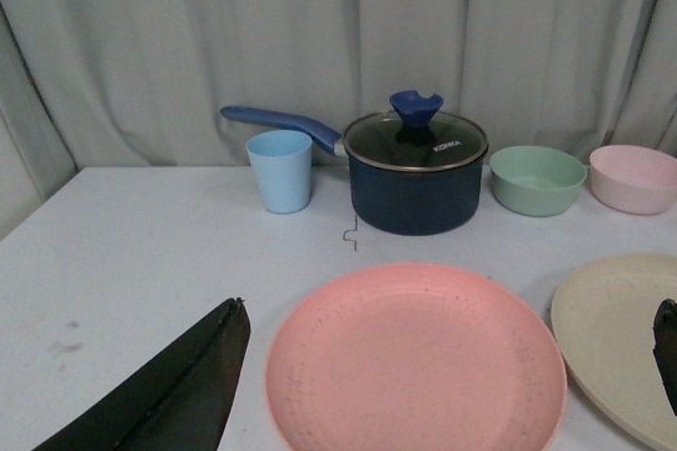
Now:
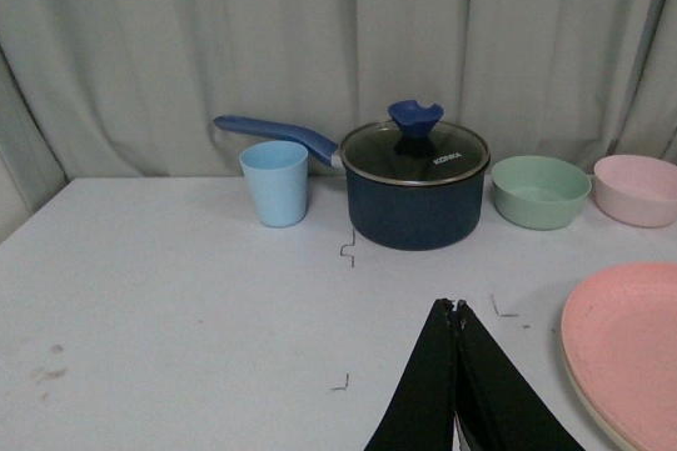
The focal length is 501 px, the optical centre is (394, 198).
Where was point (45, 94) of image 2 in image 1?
[57, 84]
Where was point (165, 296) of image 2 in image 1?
[175, 277]
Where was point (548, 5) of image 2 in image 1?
out of view
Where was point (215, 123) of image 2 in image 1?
[222, 113]
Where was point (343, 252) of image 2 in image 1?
[346, 237]
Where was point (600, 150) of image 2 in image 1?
[596, 140]
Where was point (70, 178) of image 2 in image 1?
[80, 166]
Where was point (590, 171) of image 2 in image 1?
[586, 161]
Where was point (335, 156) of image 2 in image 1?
[339, 145]
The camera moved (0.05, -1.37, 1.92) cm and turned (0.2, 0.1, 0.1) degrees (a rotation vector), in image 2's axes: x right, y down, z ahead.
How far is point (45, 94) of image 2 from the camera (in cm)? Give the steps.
In image 1: (57, 84)
Lens distortion: small
With the camera's turn undone = (57, 84) rotated by (-0.2, -0.1, -0.1) degrees = (56, 86)
Parallax in x = 56 - 45 = 11 px
Pixels from centre = 56 - 394 = -338 px
Depth = (focal length * move right - pixels from centre * move ahead) / parallax = (501 * 0.05 - (-338) * 1.92) / 11 = (25.05 - (-648.96)) / 11 = 674.01 / 11 = 61.3 cm
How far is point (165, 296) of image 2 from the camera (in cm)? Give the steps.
In image 1: (175, 277)
Lens distortion: small
With the camera's turn undone = (175, 277) rotated by (-0.2, -0.1, -0.1) degrees = (174, 279)
Parallax in y = 279 - 296 = -17 px
Pixels from centre = 279 - 198 = 81 px
Depth = (focal length * move down - pixels from centre * move ahead) / parallax = (501 * (-1.37) - 81 * 1.92) / (-17) = (-686.37 - 155.52) / (-17) = -841.89 / (-17) = 49.5 cm
